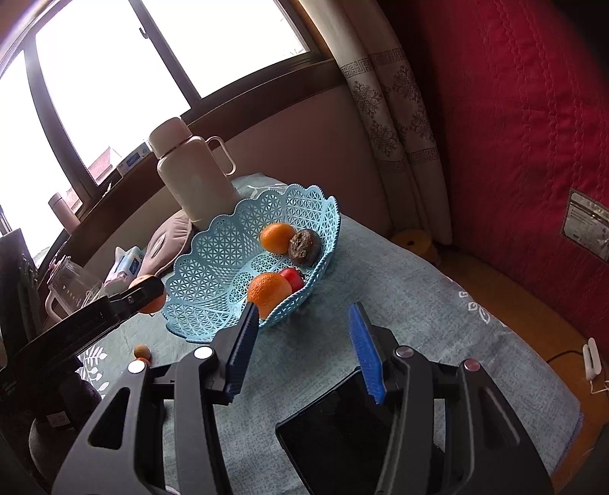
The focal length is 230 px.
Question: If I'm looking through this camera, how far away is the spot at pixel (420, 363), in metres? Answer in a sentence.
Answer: The distance between the lens and the spot at pixel (420, 363) is 0.067 metres.

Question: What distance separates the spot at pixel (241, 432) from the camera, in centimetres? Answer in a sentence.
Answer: In camera coordinates, the spot at pixel (241, 432) has a depth of 13.9 centimetres.

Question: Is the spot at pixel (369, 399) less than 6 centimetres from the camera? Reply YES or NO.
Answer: NO

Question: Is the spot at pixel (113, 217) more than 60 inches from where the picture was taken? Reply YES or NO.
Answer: NO

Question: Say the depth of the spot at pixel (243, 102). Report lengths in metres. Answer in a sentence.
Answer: The distance between the lens and the spot at pixel (243, 102) is 0.624 metres.

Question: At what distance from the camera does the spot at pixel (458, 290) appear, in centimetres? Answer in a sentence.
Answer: Seen from the camera, the spot at pixel (458, 290) lies at a depth of 16.4 centimetres.

